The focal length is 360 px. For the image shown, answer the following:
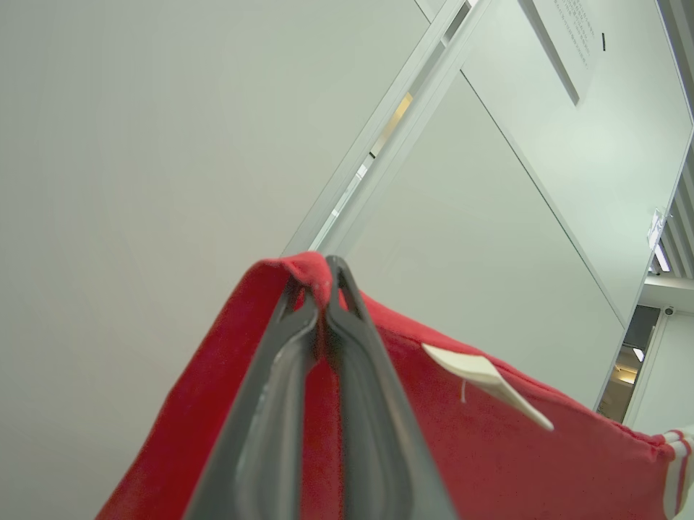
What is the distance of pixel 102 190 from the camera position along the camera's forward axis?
366 millimetres

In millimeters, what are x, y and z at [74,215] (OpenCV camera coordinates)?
(-303, -49, 356)

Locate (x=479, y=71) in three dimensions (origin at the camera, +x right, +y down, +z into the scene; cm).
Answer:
(24.0, -34.3, 65.2)

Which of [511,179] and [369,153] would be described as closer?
[369,153]

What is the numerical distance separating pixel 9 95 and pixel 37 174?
0.272 feet

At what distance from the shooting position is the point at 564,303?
0.95 meters

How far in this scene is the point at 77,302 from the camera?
0.37m

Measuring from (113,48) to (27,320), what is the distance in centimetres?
31.8

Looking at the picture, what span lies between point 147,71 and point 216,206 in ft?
0.57

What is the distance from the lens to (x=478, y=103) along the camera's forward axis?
66.4cm

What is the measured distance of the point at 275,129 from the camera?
461 millimetres

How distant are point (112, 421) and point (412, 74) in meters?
0.65

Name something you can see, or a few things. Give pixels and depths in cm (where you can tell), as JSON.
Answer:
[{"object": "garment", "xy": [482, 448]}, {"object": "white label", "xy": [482, 375]}, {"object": "pale panelled wall", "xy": [27, 181], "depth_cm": 32.9}]

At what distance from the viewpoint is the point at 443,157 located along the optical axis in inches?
24.98

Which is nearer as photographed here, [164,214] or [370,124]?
[164,214]

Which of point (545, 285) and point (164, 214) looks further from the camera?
point (545, 285)

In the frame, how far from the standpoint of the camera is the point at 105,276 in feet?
1.25

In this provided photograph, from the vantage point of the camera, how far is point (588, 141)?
0.91m
